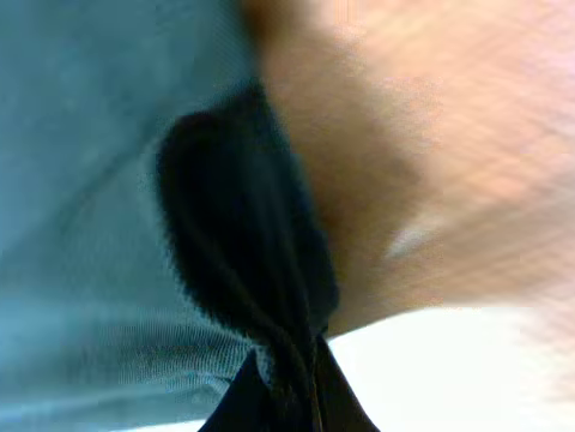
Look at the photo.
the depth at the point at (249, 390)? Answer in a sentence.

The depth of the point at (249, 390) is 6.6 cm.

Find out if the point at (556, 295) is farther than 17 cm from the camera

no

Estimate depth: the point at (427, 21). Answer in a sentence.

Looking through the camera, the point at (427, 21) is about 7.2 cm away.

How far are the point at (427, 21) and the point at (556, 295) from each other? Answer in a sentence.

The point at (427, 21) and the point at (556, 295) sit about 6.2 cm from each other.

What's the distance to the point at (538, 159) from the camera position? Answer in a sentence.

The scene depth at the point at (538, 159) is 7.4 cm.

